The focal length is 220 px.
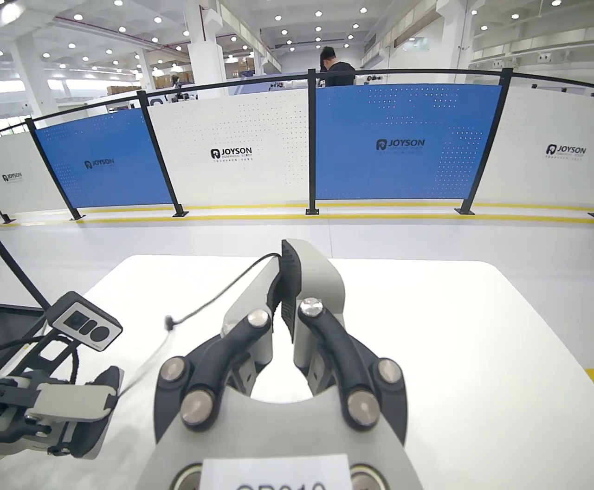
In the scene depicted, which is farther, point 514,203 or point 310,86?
point 514,203

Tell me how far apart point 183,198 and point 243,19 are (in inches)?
174.85

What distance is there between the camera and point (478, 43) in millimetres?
2796

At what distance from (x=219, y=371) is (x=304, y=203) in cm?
222.6

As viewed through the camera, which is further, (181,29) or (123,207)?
(181,29)

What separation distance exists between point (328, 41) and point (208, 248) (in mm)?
5762

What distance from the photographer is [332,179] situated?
2.05 m

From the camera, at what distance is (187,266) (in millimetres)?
602

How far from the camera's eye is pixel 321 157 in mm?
1942

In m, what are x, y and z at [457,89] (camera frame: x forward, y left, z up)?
(1.496, -1.308, 1.264)

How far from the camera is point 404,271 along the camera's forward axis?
20.30 inches

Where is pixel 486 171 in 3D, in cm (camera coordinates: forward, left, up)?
(185.5, -183.0, 76.9)

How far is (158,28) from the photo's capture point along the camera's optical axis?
3.60 m

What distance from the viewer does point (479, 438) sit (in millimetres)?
257

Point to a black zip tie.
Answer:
(210, 302)

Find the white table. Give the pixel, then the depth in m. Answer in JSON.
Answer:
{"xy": [440, 325], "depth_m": 0.395}

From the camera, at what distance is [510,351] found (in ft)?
1.12

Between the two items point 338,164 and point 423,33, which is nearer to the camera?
point 338,164

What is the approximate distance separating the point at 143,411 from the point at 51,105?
4.74 metres
